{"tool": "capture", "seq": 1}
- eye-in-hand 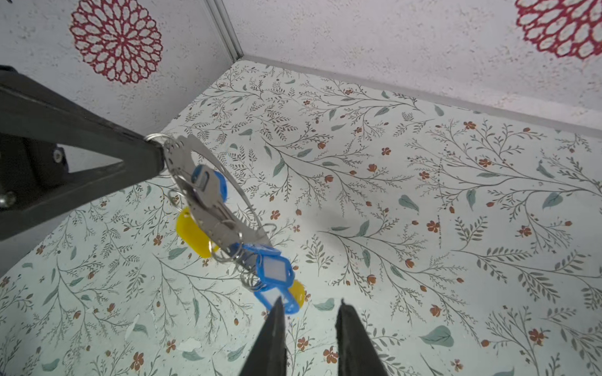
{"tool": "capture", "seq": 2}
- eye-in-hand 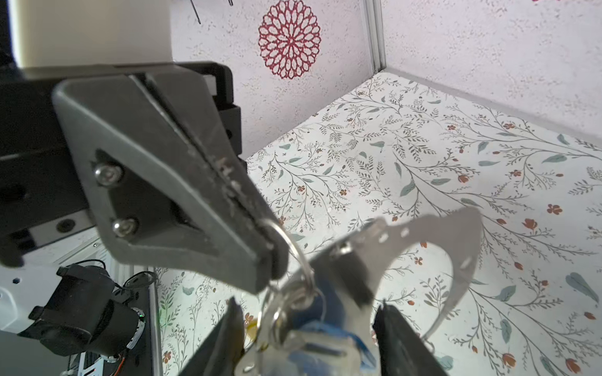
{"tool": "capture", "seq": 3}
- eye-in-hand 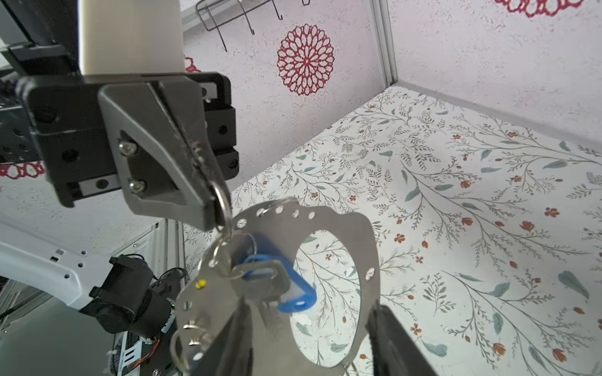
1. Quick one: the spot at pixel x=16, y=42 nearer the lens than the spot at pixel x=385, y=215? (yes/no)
Yes
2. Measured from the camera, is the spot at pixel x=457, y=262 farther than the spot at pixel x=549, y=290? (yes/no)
Yes
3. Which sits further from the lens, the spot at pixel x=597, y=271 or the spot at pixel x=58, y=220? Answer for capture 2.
The spot at pixel x=597, y=271
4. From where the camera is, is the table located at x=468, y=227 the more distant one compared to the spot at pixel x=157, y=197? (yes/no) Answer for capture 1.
No
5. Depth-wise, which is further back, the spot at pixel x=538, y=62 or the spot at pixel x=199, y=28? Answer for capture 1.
The spot at pixel x=199, y=28
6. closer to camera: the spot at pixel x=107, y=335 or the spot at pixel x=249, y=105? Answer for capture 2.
The spot at pixel x=107, y=335
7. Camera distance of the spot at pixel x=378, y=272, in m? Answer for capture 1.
0.342 m
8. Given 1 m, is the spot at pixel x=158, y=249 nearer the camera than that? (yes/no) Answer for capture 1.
Yes
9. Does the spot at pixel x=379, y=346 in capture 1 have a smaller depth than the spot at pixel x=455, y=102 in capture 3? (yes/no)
Yes
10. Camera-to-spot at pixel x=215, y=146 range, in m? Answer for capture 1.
0.555 m
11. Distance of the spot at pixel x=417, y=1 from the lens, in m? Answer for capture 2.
0.551 m
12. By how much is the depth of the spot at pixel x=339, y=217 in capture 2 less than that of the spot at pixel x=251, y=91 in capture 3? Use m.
0.224 m
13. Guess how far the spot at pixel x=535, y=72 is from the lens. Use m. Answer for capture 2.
0.431 m
